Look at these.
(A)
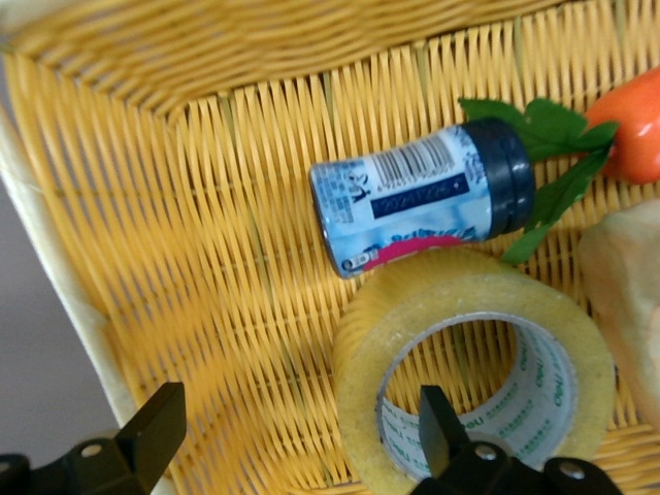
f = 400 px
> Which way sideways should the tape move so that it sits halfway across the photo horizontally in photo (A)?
left
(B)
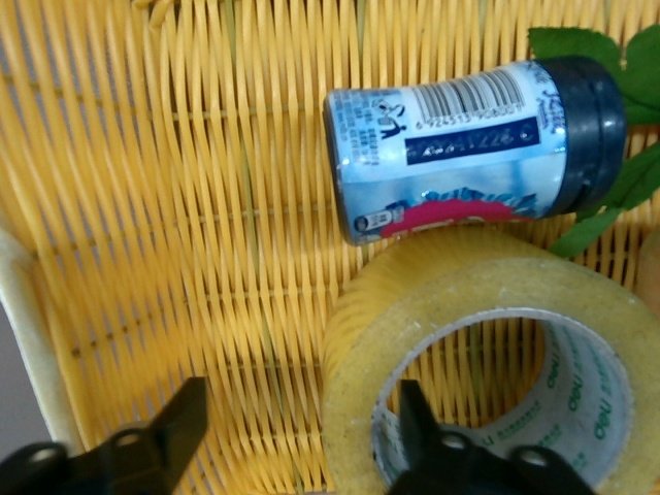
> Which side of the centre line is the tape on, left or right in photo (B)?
right
